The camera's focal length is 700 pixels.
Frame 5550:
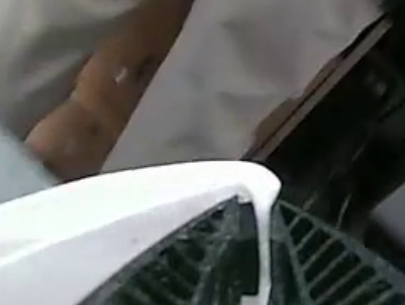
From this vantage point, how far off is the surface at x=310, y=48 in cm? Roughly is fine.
68 cm

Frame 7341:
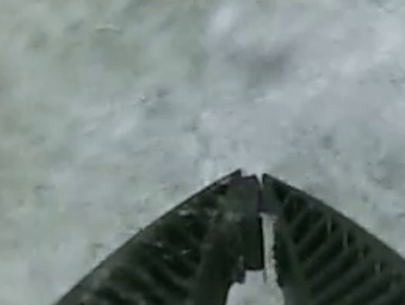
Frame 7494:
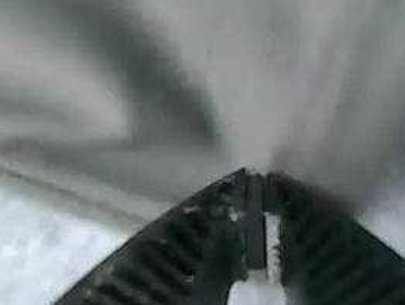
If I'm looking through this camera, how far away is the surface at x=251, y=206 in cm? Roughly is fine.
13 cm

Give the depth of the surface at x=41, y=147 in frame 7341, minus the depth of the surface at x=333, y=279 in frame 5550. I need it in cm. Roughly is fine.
4 cm

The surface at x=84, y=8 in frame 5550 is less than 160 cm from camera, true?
Yes

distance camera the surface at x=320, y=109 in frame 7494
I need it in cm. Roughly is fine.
14 cm

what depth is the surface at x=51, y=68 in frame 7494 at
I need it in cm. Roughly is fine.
15 cm

